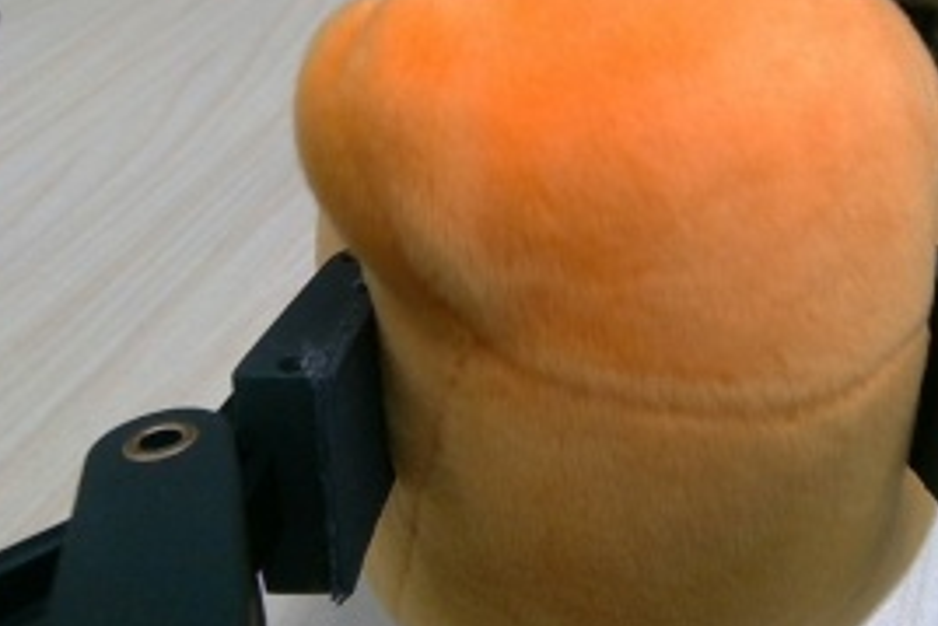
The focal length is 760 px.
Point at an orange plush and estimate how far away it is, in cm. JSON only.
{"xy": [624, 120], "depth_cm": 6.4}
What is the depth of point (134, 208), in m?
0.277
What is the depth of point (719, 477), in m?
0.070
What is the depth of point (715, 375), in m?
0.067
